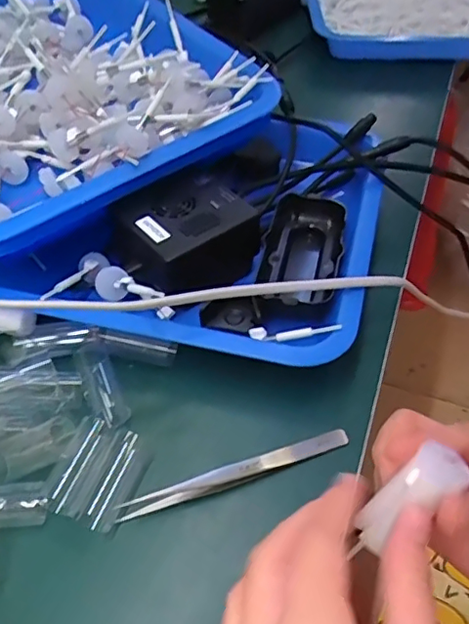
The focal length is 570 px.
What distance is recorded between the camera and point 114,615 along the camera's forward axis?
0.261 metres

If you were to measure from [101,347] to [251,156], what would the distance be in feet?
0.725

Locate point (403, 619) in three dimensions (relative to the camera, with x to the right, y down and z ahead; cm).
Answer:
(5.3, 9.8, 17.6)

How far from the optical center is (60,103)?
0.386 m

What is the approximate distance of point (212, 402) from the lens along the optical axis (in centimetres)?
35.9

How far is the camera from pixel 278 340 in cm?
34.6

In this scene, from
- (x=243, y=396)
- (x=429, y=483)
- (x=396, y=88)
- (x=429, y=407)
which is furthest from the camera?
(x=429, y=407)

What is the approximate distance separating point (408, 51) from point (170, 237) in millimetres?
403

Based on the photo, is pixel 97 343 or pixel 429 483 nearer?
pixel 429 483

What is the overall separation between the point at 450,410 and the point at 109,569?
1140 millimetres

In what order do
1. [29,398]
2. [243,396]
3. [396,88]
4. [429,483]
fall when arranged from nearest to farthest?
[429,483], [29,398], [243,396], [396,88]

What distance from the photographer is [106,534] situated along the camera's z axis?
0.940ft

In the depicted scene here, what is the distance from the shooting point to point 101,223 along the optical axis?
0.410 meters

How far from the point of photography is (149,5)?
0.485 meters

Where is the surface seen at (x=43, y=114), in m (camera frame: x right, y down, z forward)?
(-0.125, -0.129, 0.392)

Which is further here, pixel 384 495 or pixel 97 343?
pixel 97 343

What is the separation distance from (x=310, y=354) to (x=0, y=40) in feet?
1.085

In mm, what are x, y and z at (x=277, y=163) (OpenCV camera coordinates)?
(36, -123, 483)

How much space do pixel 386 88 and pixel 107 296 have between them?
16.92 inches

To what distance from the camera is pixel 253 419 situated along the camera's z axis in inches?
14.08

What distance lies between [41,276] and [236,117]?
0.575ft

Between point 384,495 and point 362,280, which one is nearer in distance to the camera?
point 384,495

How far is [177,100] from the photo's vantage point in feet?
1.298
